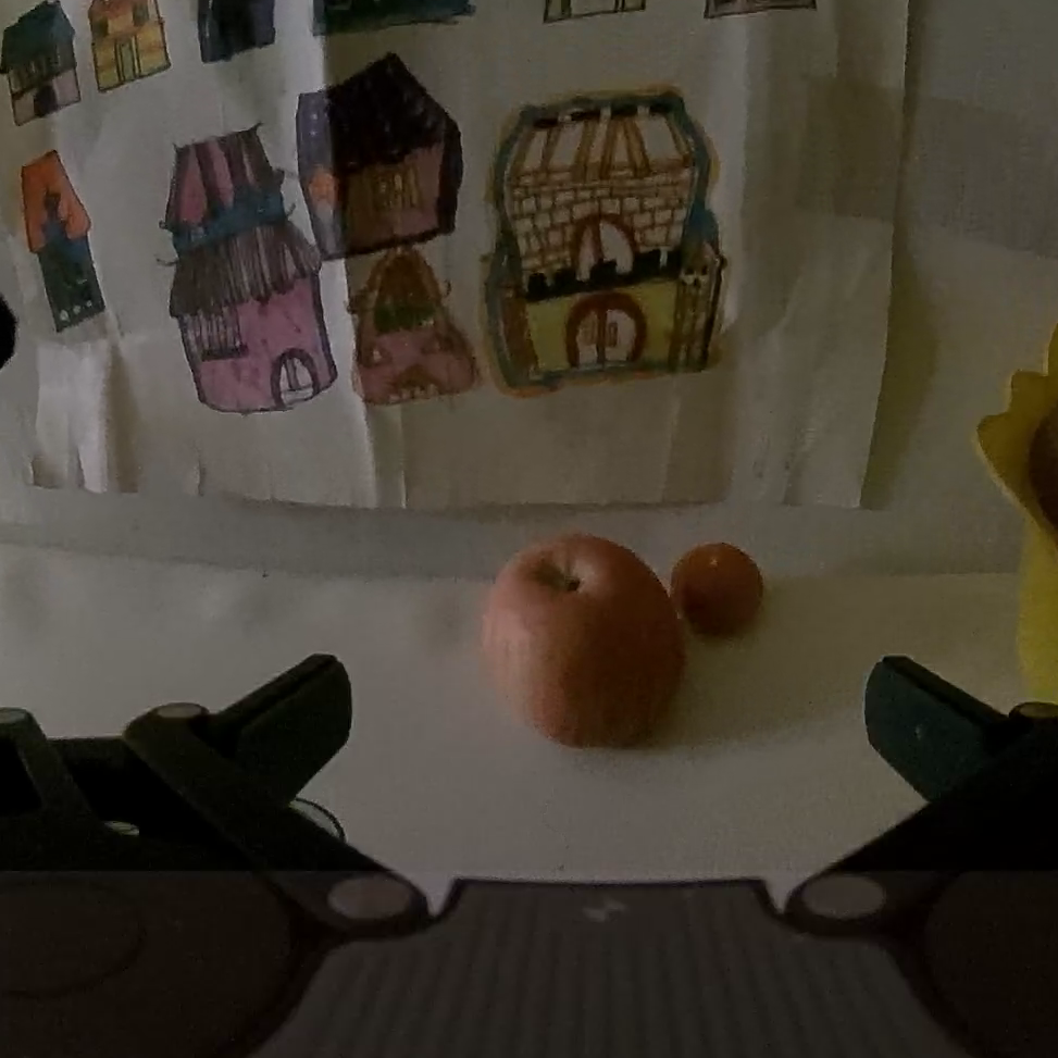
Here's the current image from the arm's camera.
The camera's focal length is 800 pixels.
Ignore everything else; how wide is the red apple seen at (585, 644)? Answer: 2.5 in
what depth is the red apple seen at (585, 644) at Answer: 9.1 in
